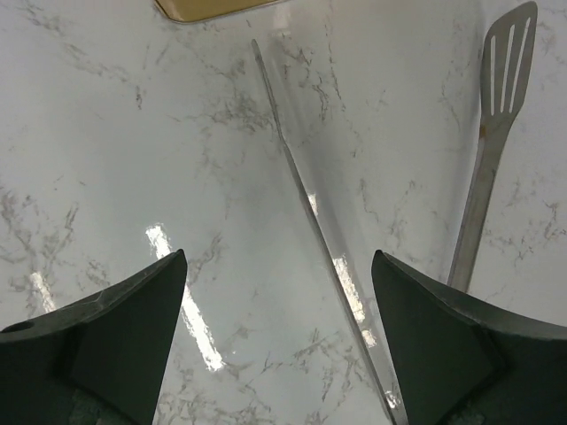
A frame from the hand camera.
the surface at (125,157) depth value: 21.2 cm
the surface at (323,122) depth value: 21.1 cm
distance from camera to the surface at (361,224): 22.1 cm
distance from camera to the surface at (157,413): 23.8 cm
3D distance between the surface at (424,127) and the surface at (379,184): 4.4 cm
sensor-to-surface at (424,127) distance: 21.3 cm
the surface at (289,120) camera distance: 21.1 cm
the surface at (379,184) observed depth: 21.8 cm
